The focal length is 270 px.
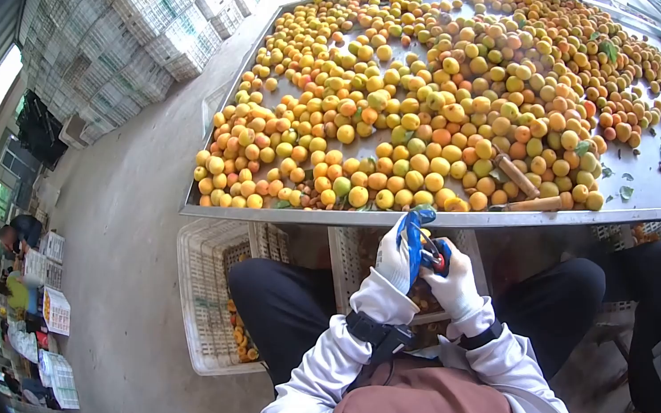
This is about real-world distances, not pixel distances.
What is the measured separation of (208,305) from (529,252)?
113.8 centimetres

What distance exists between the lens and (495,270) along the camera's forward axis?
28.61 inches

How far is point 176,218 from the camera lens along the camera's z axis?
51.31 inches

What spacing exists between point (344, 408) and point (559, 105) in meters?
0.693

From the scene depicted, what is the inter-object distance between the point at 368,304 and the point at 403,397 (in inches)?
5.58

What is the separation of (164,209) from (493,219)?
61.44 inches

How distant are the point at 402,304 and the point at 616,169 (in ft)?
2.011

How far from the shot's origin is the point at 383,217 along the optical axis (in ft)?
1.645

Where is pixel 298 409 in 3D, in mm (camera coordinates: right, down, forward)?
(-53, 269, 285)

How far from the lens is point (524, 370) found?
0.899 feet

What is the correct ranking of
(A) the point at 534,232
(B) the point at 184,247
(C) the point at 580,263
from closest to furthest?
(C) the point at 580,263 < (A) the point at 534,232 < (B) the point at 184,247

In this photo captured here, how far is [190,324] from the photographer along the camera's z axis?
29.88 inches

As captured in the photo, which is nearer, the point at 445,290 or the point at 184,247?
the point at 445,290

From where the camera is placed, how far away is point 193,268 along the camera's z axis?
895mm

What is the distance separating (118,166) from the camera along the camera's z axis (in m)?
1.859

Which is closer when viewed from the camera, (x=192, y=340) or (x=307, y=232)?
(x=192, y=340)

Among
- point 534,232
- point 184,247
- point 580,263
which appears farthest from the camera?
point 184,247

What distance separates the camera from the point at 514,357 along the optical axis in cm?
28.5

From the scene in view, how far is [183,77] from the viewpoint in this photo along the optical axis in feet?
6.160

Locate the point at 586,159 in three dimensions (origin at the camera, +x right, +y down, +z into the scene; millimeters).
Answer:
(498, -87, 350)

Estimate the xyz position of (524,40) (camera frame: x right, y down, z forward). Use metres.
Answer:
(0.487, -0.432, 0.468)

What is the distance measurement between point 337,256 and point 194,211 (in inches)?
15.66

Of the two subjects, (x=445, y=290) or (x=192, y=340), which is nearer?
(x=445, y=290)
